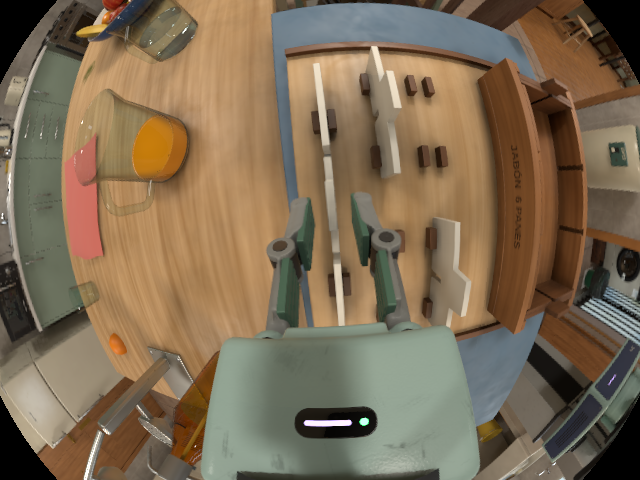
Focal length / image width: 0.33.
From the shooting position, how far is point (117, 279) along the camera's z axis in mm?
330

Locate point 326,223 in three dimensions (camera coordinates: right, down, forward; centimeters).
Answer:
(0.7, -1.7, 22.0)

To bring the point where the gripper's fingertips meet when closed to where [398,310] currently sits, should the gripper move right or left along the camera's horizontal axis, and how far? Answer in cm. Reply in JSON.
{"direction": "right", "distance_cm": 2.3}

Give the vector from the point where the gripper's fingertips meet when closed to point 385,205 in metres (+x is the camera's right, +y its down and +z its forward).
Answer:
(0.059, -0.024, 0.076)

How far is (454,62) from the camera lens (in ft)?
0.547

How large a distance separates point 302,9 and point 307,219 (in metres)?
0.317

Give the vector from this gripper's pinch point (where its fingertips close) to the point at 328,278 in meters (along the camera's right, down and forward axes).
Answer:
(0.001, 0.050, 0.081)

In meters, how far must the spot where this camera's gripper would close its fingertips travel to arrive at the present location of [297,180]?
0.098

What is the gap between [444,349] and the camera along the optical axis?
0.045 m

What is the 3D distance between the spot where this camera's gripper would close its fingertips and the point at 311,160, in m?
0.103

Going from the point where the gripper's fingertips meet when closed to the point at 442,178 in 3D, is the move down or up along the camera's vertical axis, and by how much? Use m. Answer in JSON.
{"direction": "up", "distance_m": 0.056}

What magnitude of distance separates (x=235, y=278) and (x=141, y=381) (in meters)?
0.329

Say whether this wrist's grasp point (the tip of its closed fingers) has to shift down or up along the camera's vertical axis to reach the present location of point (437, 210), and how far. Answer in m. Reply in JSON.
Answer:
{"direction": "up", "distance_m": 0.021}

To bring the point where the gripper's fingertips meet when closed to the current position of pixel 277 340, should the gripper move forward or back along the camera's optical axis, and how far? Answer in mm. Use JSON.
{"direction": "back", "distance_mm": 79}

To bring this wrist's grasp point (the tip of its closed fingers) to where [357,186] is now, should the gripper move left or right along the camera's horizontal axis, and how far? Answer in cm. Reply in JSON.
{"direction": "right", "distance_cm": 3.0}

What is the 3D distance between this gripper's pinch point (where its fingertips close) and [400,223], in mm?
110

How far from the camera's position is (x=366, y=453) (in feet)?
0.097

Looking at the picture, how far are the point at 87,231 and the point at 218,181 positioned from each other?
1.480 feet

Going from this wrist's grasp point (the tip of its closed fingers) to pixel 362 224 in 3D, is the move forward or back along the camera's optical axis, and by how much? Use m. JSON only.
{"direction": "back", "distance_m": 0.024}

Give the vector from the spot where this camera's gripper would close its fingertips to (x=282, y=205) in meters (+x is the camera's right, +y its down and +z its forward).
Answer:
(-0.057, -0.034, 0.136)
